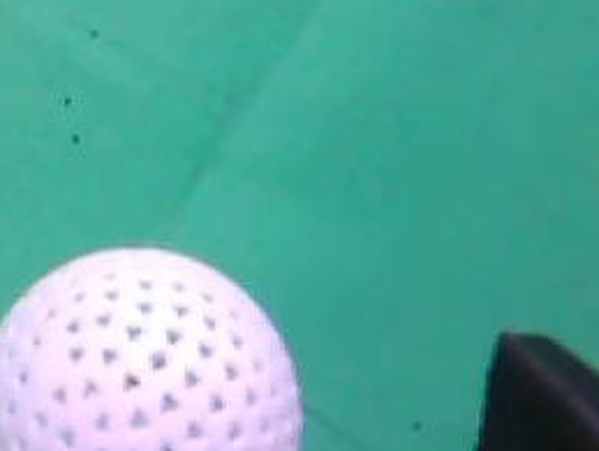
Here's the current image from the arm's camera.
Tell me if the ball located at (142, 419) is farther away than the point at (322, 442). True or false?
False.
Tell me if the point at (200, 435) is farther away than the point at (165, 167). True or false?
False.
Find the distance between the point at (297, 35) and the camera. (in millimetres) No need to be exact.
174 millimetres.
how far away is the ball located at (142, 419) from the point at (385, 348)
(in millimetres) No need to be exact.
57 millimetres.
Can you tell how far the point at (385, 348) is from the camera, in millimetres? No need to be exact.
174 millimetres.
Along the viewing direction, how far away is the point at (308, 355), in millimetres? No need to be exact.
171 millimetres.
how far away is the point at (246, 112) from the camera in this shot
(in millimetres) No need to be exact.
171 millimetres.
